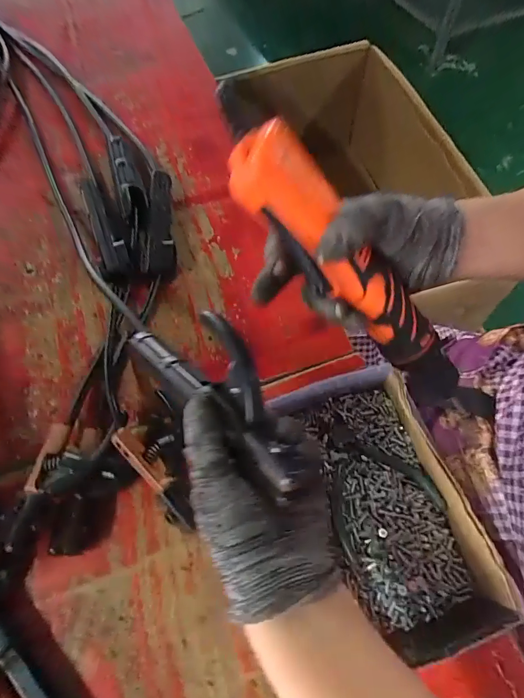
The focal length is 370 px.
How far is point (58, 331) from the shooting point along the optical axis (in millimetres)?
410

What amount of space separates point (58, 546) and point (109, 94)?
2.105 feet

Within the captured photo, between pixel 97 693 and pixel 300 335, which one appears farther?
pixel 300 335

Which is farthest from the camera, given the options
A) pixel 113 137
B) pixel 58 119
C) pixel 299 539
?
pixel 58 119

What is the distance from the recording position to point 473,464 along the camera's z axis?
0.994 feet

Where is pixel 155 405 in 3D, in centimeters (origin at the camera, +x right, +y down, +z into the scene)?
(-10.5, 5.6, 36.9)

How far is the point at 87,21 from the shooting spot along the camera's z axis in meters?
0.63

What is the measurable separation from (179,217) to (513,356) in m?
0.40

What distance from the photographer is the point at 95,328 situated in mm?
409

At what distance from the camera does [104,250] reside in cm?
42.2

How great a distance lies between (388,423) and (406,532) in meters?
0.09

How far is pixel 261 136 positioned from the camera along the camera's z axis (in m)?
0.20

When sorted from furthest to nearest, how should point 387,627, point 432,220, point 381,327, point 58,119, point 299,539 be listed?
point 58,119 → point 387,627 → point 381,327 → point 432,220 → point 299,539

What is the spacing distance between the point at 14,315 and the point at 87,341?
0.10 meters

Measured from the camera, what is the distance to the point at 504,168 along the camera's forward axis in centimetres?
148.0

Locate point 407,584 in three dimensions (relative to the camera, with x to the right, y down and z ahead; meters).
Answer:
(0.114, 0.185, 0.292)

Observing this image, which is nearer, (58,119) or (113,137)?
(113,137)

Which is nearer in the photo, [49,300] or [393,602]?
[393,602]

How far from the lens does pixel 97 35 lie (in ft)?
2.06

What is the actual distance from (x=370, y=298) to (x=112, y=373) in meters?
0.28

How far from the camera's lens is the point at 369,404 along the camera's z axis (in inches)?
13.95

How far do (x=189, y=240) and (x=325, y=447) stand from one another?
0.29m

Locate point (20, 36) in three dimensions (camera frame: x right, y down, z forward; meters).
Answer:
(-0.416, -0.538, 0.642)
